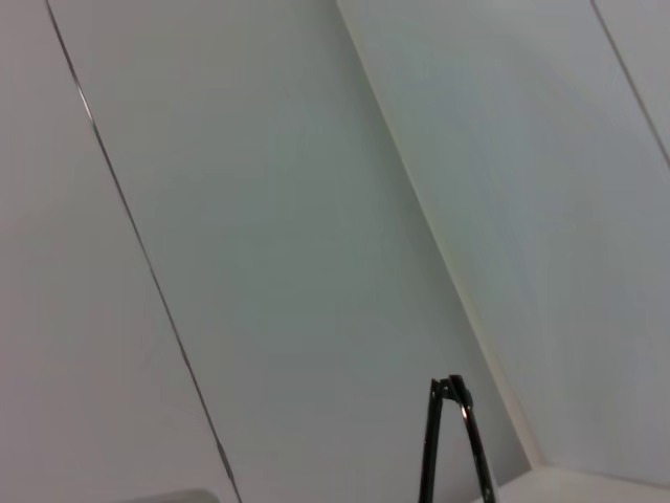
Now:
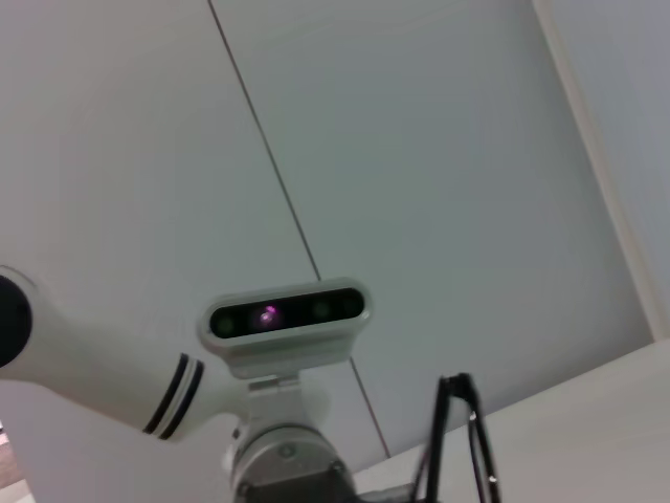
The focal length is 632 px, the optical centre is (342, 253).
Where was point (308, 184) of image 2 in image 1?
[199, 327]
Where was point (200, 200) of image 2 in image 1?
[88, 346]
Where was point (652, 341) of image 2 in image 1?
[529, 468]
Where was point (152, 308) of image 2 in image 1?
[30, 461]
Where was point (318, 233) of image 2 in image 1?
[209, 375]
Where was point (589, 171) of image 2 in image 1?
[461, 309]
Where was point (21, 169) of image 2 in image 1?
out of view
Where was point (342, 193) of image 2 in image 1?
[234, 334]
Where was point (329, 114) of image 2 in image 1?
[221, 261]
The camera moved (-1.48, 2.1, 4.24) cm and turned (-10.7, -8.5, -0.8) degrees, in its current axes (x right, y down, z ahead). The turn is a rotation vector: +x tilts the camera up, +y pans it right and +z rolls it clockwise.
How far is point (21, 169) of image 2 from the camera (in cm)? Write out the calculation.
Same point in image 1: out of view, so can't triangulate
Depth by eye: about 64.0 cm
